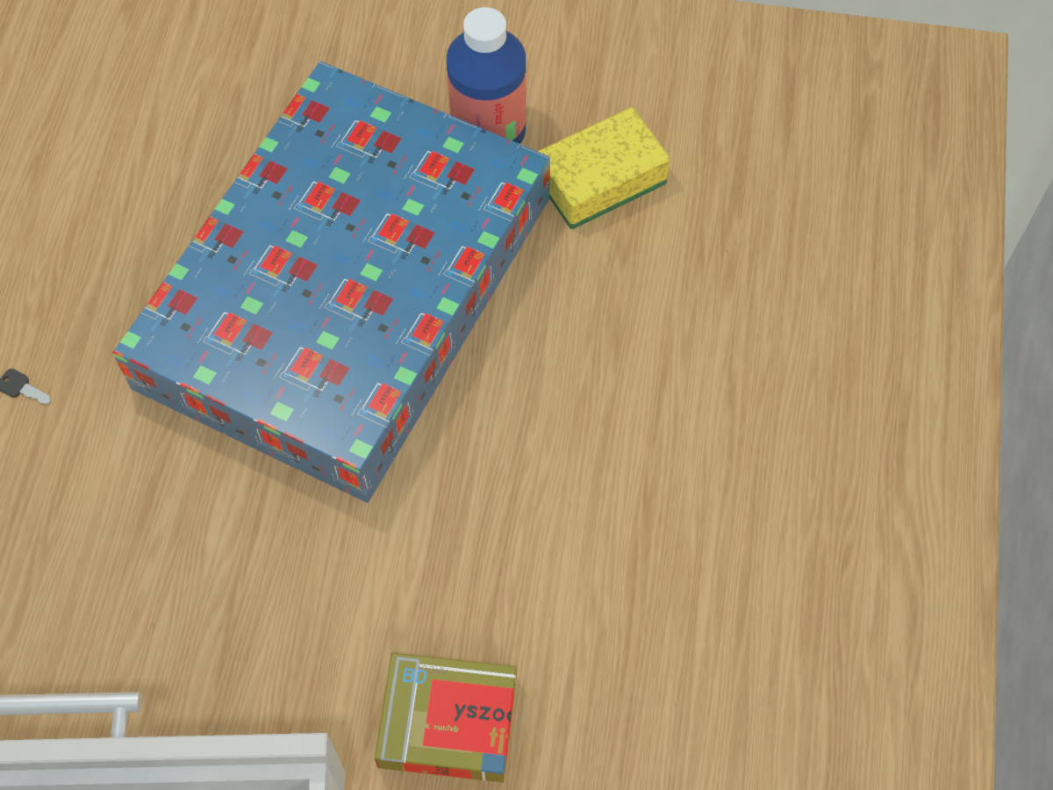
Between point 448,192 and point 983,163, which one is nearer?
point 448,192

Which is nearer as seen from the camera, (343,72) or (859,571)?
(859,571)

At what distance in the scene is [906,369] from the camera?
1.098 m

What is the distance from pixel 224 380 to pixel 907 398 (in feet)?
1.566

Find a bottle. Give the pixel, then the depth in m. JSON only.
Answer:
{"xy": [488, 75], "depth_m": 1.099}

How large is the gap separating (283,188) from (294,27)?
20.3cm

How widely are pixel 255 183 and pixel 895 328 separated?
1.556ft

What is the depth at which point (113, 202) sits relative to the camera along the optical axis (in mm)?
1162

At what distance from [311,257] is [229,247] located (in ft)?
0.192

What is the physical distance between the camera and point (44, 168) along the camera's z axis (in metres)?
1.176

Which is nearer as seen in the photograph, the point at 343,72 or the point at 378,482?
the point at 378,482

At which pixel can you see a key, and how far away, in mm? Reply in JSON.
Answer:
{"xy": [21, 387], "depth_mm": 1088}

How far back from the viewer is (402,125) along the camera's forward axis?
1124 mm

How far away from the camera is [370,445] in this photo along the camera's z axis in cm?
100.9

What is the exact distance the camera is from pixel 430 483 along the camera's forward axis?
1059 millimetres

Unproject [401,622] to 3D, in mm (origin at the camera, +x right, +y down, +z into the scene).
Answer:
(-83, 151, 1014)

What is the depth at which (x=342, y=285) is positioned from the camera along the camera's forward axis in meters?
1.063

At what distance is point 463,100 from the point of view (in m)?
1.123

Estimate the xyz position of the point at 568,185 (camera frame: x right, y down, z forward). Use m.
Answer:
(0.031, -0.154, 1.127)
